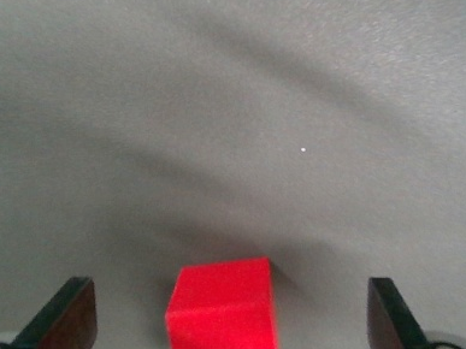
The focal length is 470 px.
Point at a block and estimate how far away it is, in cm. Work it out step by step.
Position in the image: (220, 320)
Edge pixels: (169, 338), (275, 327)
Span in pixels = sqrt((275 - 169)^2 + (338 - 327)^2) = 107 px
True span: about 3.4 cm
Distance = focal length * true span / span in pixels = 470 * 3.4 / 107 = 14.9 cm
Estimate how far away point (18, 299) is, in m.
0.188
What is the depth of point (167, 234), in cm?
18.6
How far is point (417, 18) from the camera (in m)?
0.176
